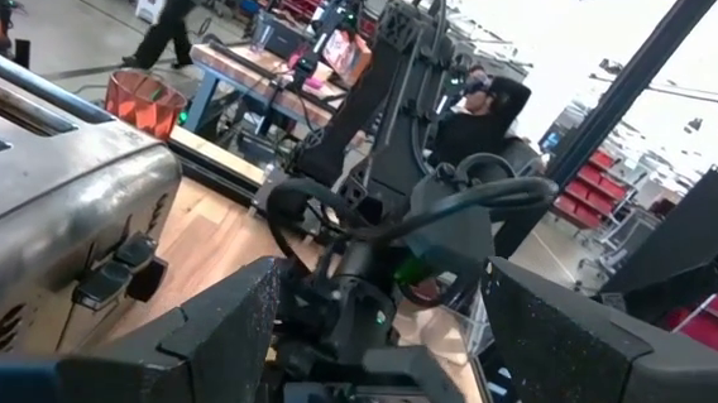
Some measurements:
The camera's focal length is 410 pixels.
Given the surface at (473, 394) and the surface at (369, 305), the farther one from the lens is the surface at (473, 394).
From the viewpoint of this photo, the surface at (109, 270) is 255 mm away.
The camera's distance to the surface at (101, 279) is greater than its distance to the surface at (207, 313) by 176 mm.
